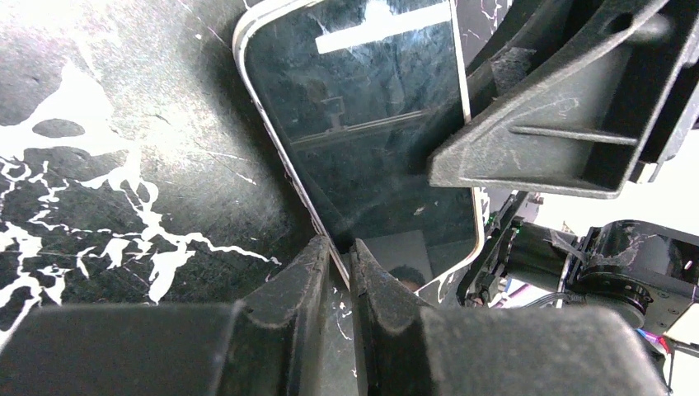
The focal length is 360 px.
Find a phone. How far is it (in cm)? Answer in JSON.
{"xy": [348, 62], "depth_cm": 11.4}
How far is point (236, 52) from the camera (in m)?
0.11
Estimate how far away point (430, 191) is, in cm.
14.9
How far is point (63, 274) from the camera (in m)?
0.09
